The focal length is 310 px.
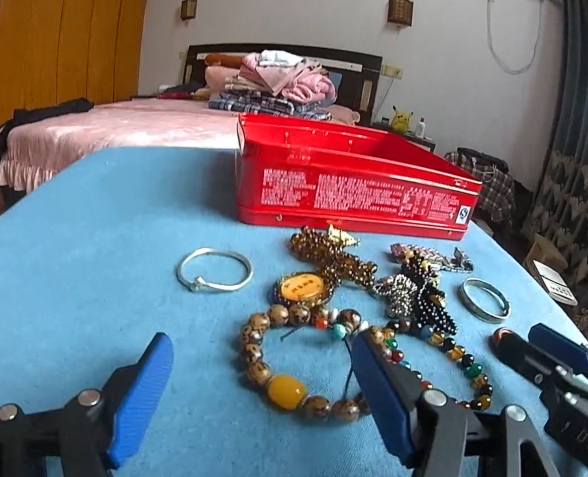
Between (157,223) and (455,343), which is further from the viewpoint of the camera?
(157,223)

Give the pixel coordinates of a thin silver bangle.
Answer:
[214, 270]

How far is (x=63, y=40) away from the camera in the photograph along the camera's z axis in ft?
6.32

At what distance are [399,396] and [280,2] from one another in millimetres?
3037

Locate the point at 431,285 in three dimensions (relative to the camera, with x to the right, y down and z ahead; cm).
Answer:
(9.3, 3.0, 19.0)

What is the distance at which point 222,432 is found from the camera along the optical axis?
0.10 m

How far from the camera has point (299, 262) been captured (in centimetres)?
21.3

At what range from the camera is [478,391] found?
12.5cm

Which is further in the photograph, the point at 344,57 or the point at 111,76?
the point at 111,76

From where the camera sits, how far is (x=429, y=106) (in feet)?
6.88

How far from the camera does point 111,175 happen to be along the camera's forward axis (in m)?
0.32

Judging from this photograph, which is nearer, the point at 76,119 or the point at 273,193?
the point at 273,193

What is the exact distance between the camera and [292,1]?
2134 millimetres

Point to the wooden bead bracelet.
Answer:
(290, 363)

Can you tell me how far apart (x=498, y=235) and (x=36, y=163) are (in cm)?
272.3

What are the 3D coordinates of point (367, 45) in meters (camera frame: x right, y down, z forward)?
(0.629, -1.575, 2.092)

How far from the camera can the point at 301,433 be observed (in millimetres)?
101

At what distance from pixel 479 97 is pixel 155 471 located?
2.64 m

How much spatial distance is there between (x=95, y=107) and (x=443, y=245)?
218.2 centimetres
